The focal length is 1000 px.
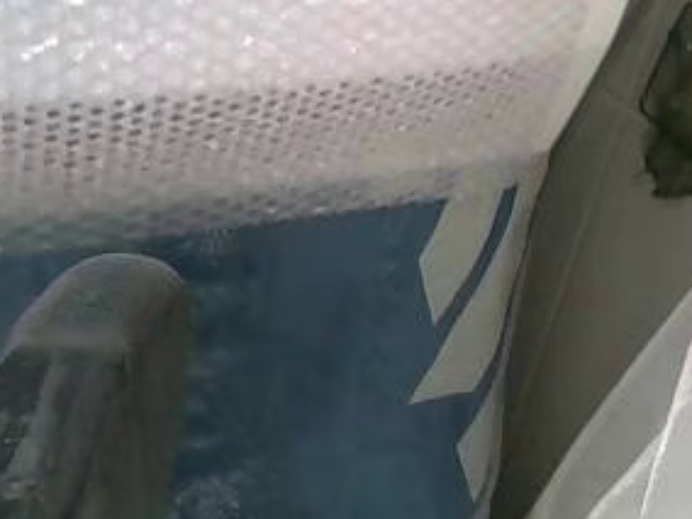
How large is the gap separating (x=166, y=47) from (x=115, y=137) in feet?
0.13

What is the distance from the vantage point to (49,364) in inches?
2.93

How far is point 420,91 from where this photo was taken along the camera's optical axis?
0.42 metres

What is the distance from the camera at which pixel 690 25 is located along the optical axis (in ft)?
1.82

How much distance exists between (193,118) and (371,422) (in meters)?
0.22

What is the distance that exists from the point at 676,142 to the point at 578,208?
0.11 meters

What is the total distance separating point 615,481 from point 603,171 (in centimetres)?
20.0

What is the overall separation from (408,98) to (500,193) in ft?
0.36

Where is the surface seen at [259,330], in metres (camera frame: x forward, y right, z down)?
(0.461, -0.040, 0.032)

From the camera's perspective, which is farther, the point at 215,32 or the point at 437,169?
the point at 437,169

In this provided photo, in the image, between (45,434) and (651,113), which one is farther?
(651,113)

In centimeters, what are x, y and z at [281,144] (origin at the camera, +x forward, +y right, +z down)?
(40.3, -2.6, -4.7)

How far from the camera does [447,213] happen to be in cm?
49.3

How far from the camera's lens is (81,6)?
318mm

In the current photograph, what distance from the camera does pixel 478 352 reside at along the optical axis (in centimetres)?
55.1

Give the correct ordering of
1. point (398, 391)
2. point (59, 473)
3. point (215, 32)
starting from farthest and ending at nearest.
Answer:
point (398, 391) > point (215, 32) > point (59, 473)

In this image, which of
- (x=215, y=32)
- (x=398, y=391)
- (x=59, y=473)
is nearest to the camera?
(x=59, y=473)

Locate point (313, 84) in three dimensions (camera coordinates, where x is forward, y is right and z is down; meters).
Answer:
(0.388, -0.013, -0.070)

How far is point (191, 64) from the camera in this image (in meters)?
0.35

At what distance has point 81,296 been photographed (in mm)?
84

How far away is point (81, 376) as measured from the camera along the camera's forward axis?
0.238 ft

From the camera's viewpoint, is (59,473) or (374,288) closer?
(59,473)

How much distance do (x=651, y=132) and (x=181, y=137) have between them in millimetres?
350
